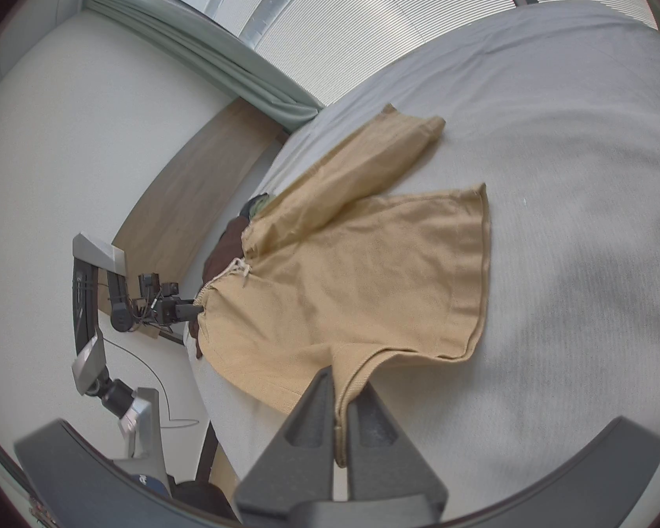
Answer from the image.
Quick one: depth of the spot at pixel (424, 330)? Tell me briefly. Close to 12.3 centimeters.
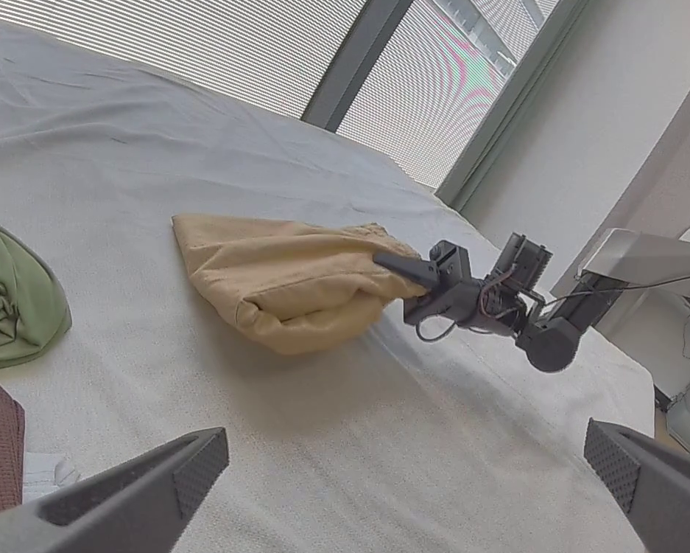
Quick one: depth of the spot at pixel (456, 188)? Tell me briefly. Close to 209.2 centimeters.
